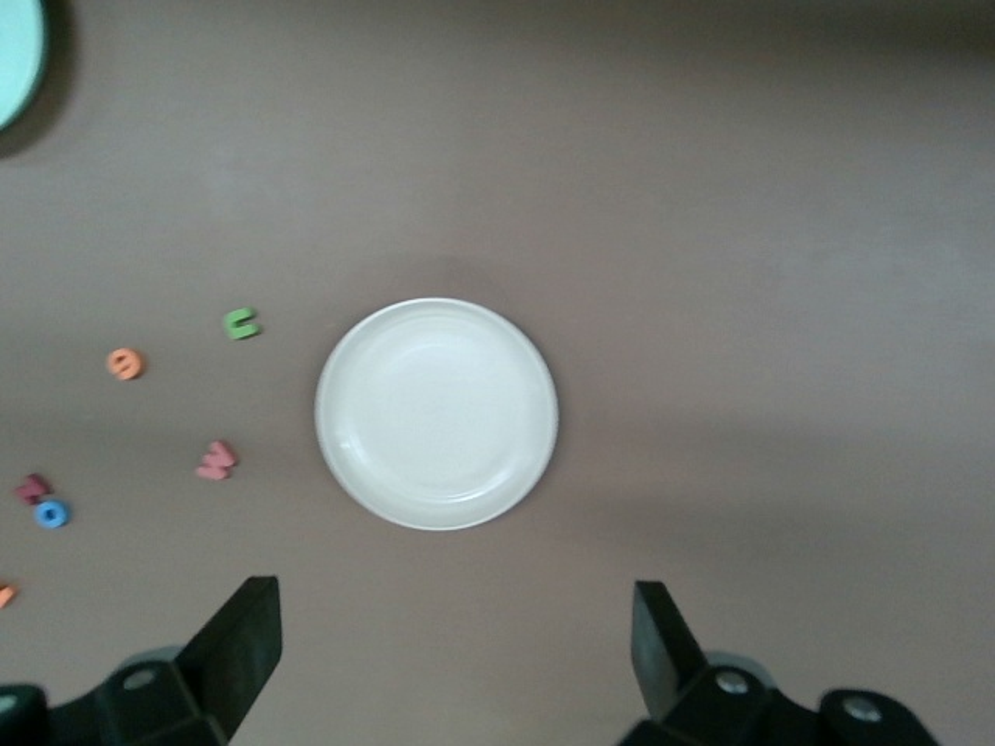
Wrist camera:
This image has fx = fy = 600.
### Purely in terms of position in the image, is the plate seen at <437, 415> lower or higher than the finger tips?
higher

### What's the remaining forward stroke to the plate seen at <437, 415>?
359mm

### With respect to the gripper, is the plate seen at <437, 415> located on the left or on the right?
left

